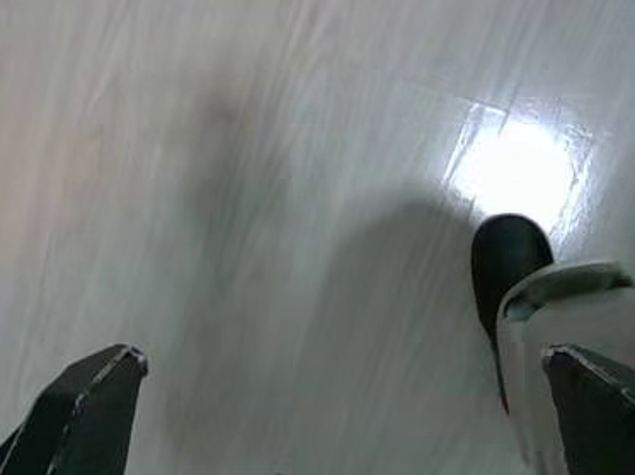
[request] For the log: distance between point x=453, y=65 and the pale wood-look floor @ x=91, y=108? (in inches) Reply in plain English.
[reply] About 13.6 in apart.
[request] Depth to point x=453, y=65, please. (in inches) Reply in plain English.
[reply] Maybe 24.3 in.
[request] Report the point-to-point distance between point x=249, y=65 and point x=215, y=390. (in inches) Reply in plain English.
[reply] Around 12.2 in, point to point.
